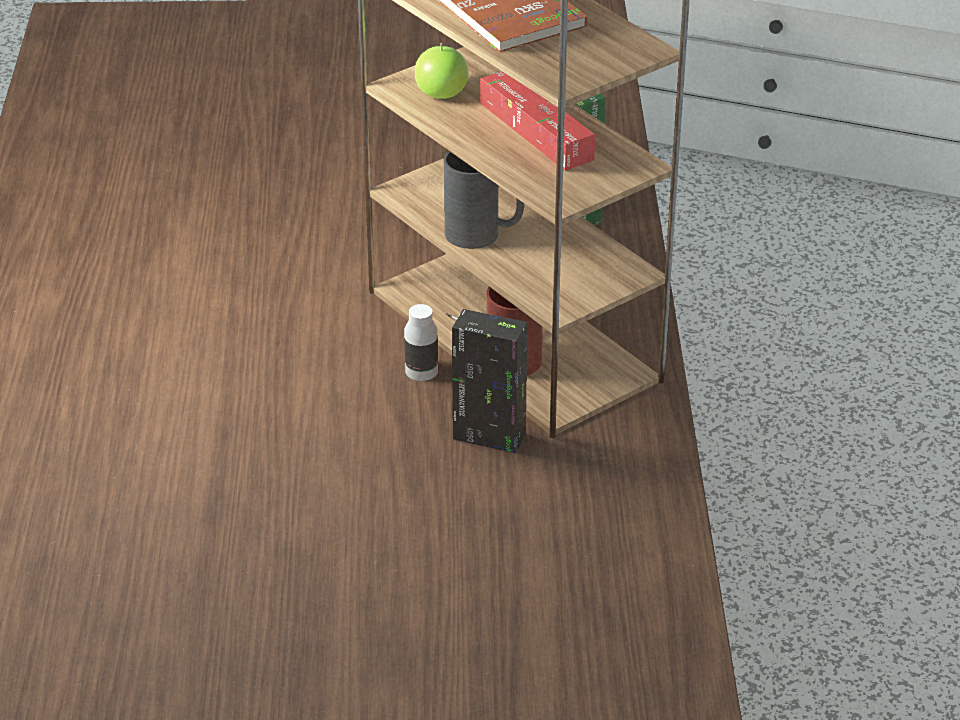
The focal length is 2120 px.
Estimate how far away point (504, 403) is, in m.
2.595
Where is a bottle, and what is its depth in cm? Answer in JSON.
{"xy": [421, 344], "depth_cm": 271.7}
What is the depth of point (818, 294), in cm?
403.9
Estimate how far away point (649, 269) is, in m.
2.661
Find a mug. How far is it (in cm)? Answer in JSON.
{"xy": [472, 205], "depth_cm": 265.6}
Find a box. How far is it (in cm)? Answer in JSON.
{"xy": [536, 119], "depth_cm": 257.0}
